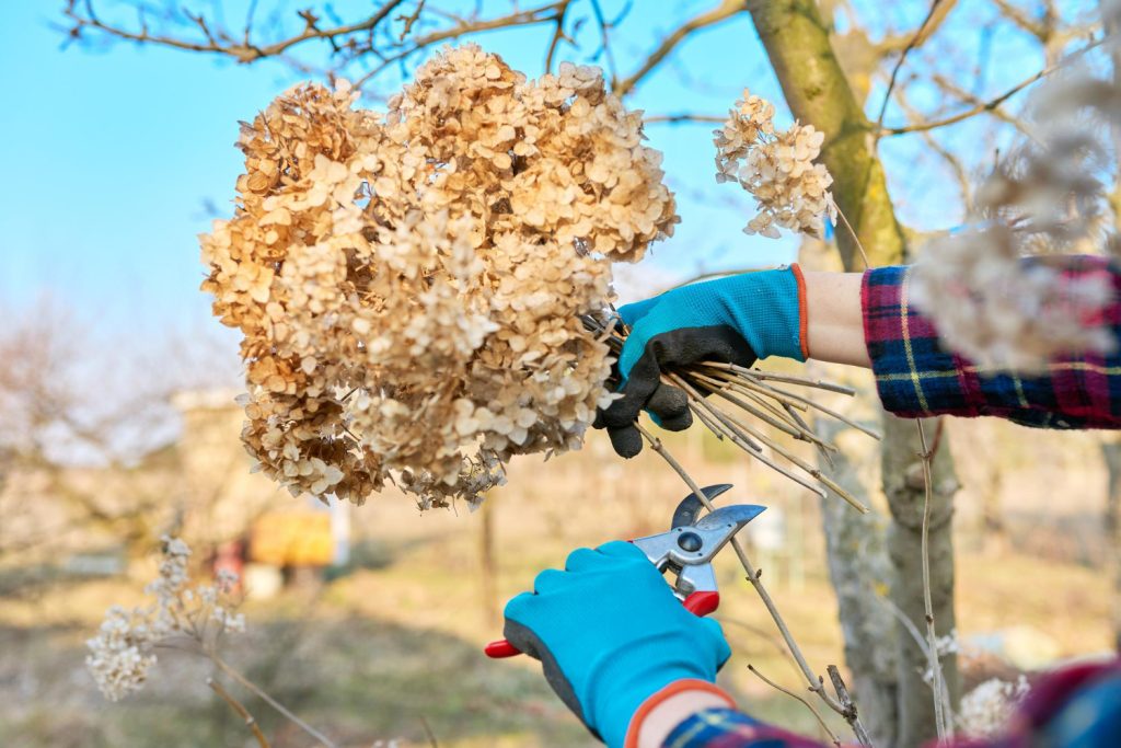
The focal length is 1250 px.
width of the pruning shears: 2.4 in
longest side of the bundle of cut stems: 8.9 in
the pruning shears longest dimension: 7.8 in
